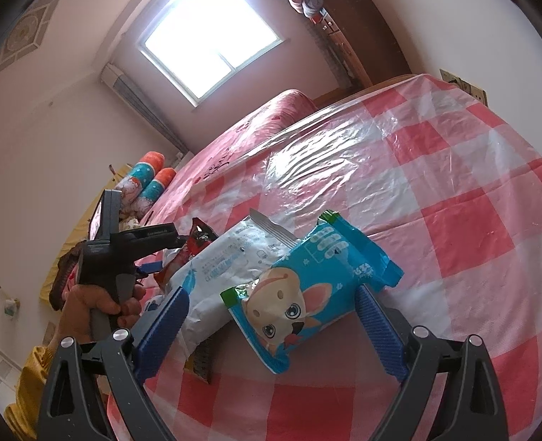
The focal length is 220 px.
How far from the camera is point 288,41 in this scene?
1770 mm

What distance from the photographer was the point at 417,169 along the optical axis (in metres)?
0.15

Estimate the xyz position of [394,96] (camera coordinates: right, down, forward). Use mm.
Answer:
(168, -172, 231)

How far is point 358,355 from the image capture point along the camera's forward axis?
10.2cm

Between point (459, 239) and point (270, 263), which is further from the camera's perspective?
point (270, 263)

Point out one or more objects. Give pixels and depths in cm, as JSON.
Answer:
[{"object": "white wipes pack", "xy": [229, 273], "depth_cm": 18.0}, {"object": "cartoon dog", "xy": [274, 308], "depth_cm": 12.1}]

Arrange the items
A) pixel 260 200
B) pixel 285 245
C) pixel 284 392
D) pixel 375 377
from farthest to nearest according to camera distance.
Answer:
1. pixel 260 200
2. pixel 285 245
3. pixel 284 392
4. pixel 375 377

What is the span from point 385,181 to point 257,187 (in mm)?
183

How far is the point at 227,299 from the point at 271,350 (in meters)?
0.05

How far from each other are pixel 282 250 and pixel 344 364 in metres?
0.10

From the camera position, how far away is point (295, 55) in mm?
1875

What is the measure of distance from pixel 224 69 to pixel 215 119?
0.69m

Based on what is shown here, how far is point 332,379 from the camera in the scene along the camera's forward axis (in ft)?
0.33

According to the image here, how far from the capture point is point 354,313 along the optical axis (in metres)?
0.12

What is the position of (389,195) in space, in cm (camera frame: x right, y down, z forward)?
(9.5, -2.0, 15.8)

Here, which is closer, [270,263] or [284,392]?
[284,392]

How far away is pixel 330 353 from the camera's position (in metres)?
0.11

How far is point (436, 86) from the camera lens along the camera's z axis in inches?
7.32
